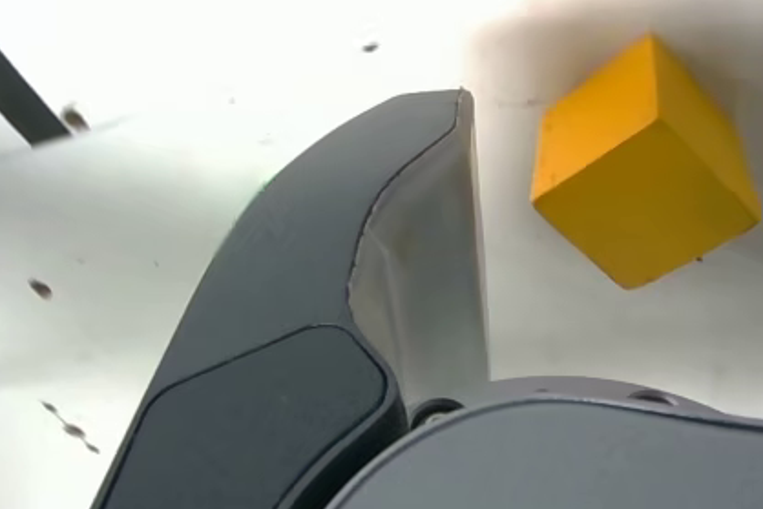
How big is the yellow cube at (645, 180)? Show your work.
Actual size ~ 5.4 cm
Endpoints: (575, 90), (702, 253)
Size in the image = sqrt((702 - 575)**2 + (253 - 90)**2) = 207 px
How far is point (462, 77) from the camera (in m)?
0.204
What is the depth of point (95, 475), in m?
0.402
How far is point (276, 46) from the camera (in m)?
0.207
